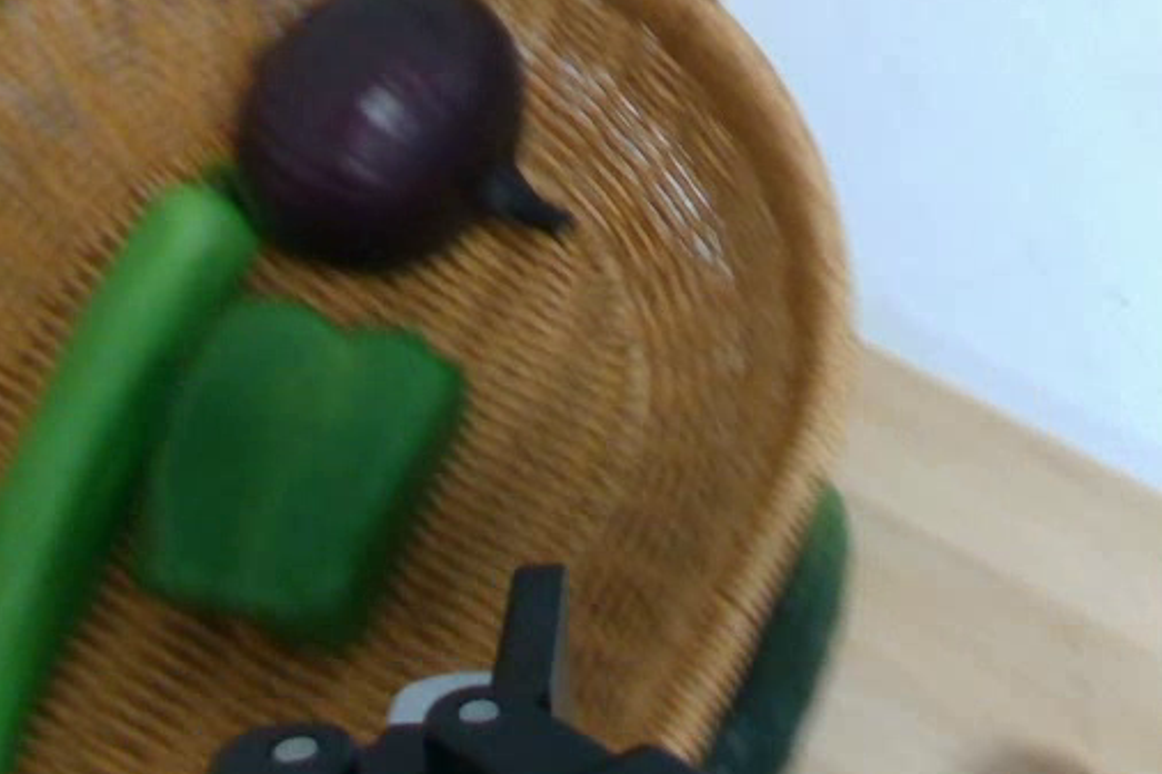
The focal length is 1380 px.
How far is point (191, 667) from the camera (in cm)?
36.5
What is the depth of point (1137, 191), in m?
0.440
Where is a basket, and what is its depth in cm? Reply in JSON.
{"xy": [690, 327], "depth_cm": 39.1}
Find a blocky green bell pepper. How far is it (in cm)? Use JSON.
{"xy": [285, 465], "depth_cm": 31.3}
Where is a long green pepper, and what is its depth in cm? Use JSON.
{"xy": [70, 488], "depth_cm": 34.6}
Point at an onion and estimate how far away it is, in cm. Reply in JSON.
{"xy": [380, 118], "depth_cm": 33.4}
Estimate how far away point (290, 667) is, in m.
0.366
